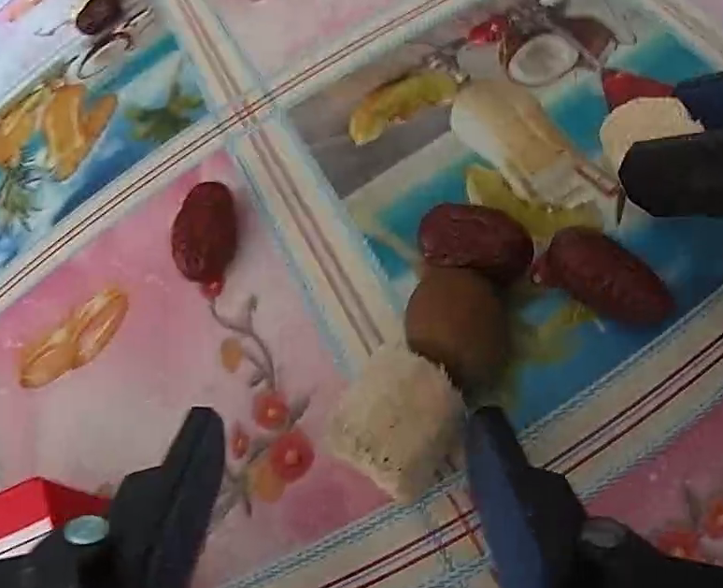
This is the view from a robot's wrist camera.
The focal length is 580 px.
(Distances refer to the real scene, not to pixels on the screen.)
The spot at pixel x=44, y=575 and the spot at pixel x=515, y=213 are 13.1 centimetres apart.
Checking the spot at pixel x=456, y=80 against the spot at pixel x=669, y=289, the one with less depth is the spot at pixel x=669, y=289.
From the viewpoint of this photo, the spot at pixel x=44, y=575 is 6.3 centimetres away.
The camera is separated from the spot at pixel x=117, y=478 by 14.8 centimetres.
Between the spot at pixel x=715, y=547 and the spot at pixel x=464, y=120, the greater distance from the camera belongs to the spot at pixel x=464, y=120.
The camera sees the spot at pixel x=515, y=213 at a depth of 14.6 centimetres.
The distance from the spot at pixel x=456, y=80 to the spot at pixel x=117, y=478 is 15.6 centimetres.
